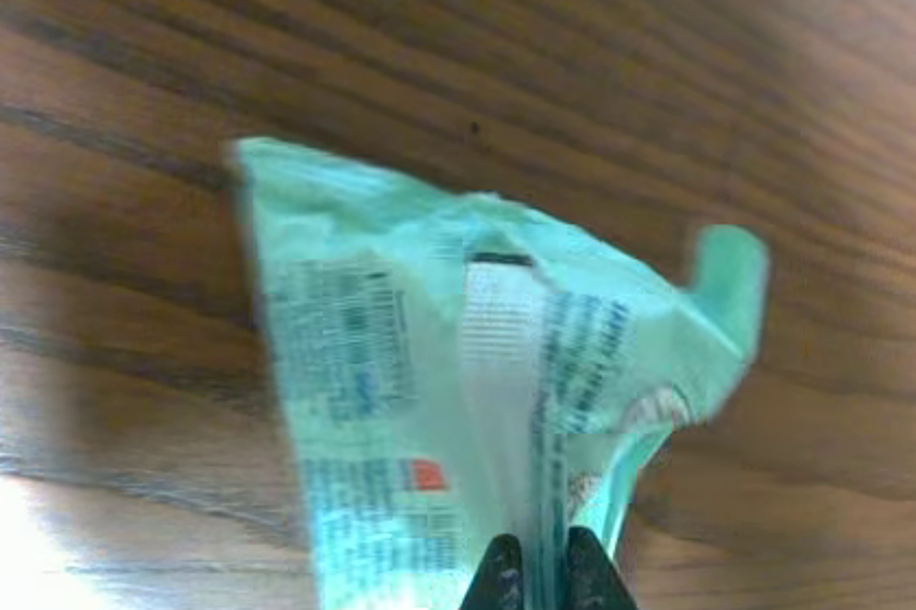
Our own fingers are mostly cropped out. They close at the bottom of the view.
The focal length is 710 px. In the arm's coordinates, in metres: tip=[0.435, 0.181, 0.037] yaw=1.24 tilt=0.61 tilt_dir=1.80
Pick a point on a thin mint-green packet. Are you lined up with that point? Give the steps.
Thin mint-green packet: at (500, 362)
Going straight down, the gripper lands at: (425, 512)
Offset right in the picture ≈ 0.016 m
Offset up in the picture ≈ 0.025 m
Picture right, in the arm's axes = (cos(yaw), sin(yaw)) = (cos(1.24), sin(1.24)) = (0.325, 0.946)
Picture up, in the arm's axes = (-sin(yaw), cos(yaw)) = (-0.946, 0.325)
Move = offset right × picture right + offset up × picture up = 0.016 × (0.325, 0.946) + 0.025 × (-0.946, 0.325) = (-0.018, 0.023) m
Target = tip + move = (0.435, 0.181) + (-0.018, 0.023) = (0.417, 0.204) m
Length of the move = √((-0.018)² + 0.023²) = 0.029 m
Lined up (within 0.02 m)? 0.029 ≥ 0.02, so no
